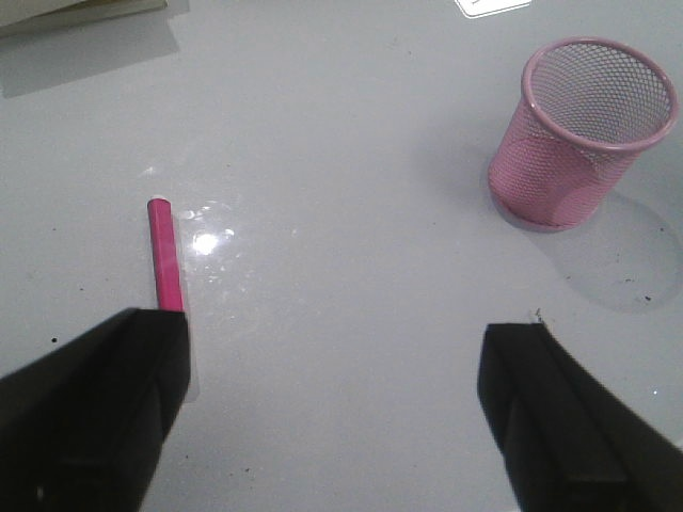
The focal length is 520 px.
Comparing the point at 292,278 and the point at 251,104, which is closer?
the point at 292,278

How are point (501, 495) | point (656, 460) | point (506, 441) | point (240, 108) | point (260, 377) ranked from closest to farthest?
point (656, 460) < point (506, 441) < point (501, 495) < point (260, 377) < point (240, 108)

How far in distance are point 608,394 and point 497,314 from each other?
26.8 centimetres

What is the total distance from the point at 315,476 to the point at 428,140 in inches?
10.03

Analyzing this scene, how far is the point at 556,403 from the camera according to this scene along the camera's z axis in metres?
0.083

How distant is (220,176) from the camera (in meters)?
0.397

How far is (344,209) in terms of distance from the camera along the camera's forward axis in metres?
0.383

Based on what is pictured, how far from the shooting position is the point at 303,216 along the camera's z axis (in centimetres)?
38.0

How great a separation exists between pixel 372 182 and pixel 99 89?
24.3cm

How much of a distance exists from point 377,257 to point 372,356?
7.0 cm

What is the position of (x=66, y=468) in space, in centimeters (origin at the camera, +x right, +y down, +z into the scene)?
(-3.7, 3.2, 7.1)

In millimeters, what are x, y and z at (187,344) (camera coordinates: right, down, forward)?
(-32, 23, 107)

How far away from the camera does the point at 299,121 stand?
42.3 centimetres

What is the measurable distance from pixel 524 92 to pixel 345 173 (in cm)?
14.2

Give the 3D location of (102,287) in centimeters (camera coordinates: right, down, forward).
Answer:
(-16.1, 3.7, 35.3)

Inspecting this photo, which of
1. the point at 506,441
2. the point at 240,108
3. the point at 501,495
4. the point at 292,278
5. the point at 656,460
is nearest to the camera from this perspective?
the point at 656,460

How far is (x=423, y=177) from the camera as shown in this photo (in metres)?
0.397

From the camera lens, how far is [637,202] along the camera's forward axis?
0.386 metres

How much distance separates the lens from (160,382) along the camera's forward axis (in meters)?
0.090

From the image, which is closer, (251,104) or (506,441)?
(506,441)

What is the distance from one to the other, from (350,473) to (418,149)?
0.775ft

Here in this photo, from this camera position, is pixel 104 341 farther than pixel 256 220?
No

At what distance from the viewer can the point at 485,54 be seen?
0.459 m
